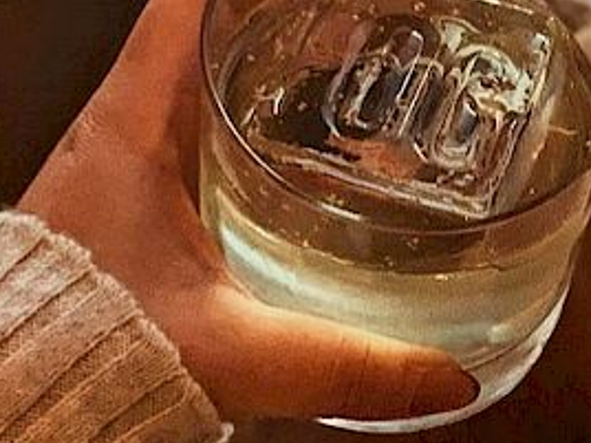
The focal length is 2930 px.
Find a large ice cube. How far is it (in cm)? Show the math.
Position in the image: (404, 93)
Opposite edges: (254, 76), (545, 115)
Apparent size = sqrt((545 - 254)^2 + (115 - 76)^2) = 294 px
True size ≈ 5.9 cm
Distance = focal length * true size / apparent size = 2930 * 5.9 / 294 = 58.8 cm
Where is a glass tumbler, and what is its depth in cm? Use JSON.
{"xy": [409, 120], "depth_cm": 58.0}
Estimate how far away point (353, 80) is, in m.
0.587
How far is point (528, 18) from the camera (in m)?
0.606
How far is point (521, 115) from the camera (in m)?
0.585
